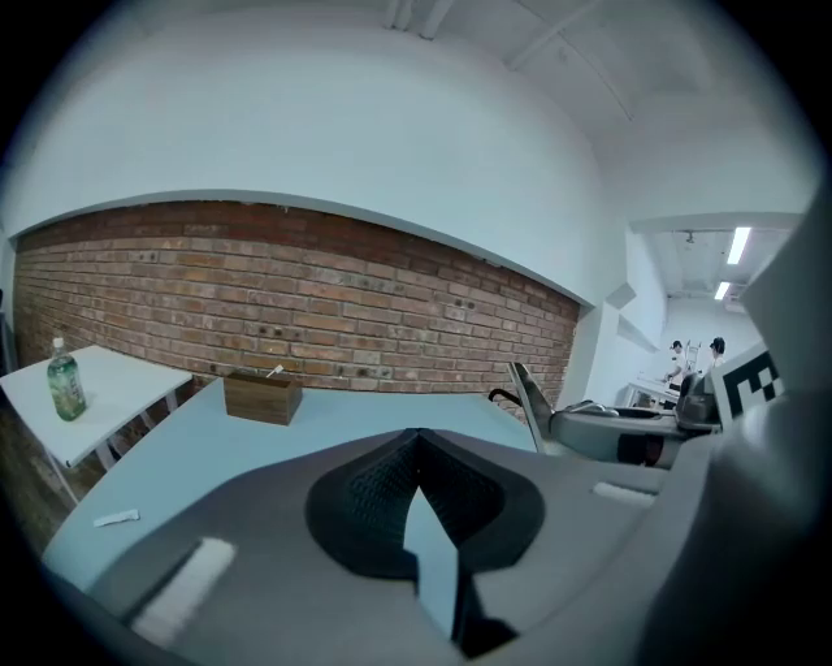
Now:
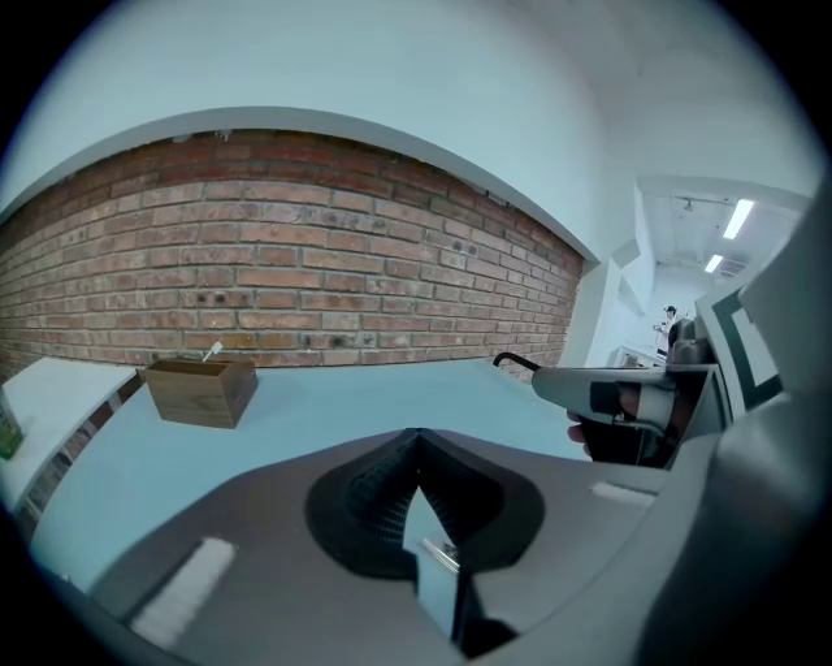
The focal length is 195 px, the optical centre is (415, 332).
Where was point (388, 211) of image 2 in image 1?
[406, 278]
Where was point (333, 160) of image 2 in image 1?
[367, 239]
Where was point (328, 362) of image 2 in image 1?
[354, 387]
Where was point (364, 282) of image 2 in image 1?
[386, 330]
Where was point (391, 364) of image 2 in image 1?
[402, 393]
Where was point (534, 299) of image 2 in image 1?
[529, 343]
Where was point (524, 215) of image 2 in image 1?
[517, 274]
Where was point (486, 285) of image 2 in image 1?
[483, 333]
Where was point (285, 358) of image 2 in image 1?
[322, 381]
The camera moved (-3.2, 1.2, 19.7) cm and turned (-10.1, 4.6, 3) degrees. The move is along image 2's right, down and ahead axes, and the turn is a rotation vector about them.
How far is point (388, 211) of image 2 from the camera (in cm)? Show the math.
In image 1: (406, 278)
Lens distortion: too large to triangulate
Depth ≈ 52.2 cm
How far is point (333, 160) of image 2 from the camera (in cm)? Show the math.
In image 1: (367, 239)
Lens distortion: too large to triangulate
Depth ≈ 41.3 cm
